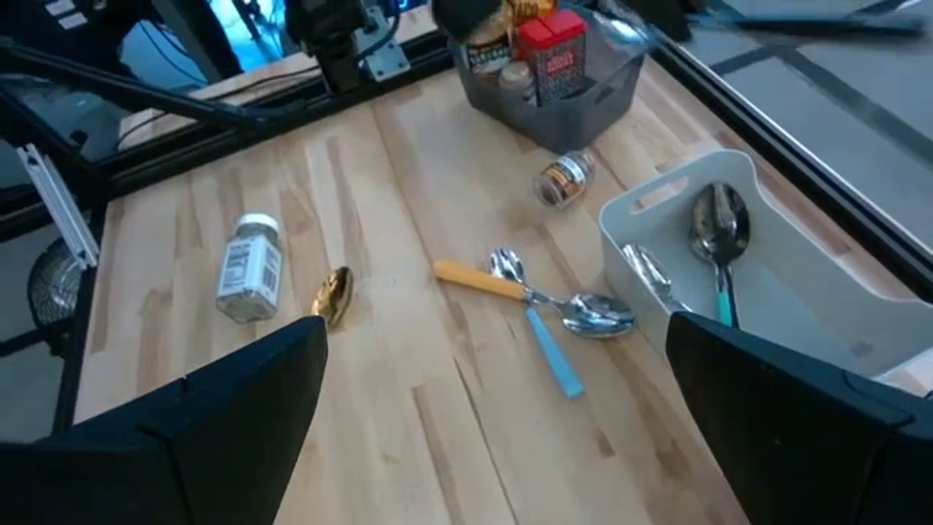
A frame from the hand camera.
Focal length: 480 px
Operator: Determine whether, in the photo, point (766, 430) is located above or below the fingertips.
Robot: Below
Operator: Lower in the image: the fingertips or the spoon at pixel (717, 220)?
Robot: The fingertips
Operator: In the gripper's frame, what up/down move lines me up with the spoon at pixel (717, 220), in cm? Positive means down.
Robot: 5.2
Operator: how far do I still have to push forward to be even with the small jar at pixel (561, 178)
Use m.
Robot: 0.359
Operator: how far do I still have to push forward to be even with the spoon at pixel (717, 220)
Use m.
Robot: 0.281
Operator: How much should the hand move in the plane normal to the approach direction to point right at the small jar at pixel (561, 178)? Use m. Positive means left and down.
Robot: (-0.082, 0.032)
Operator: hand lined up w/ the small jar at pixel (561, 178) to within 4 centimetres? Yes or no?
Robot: No
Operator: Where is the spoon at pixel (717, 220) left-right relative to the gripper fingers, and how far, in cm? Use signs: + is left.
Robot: -19.7
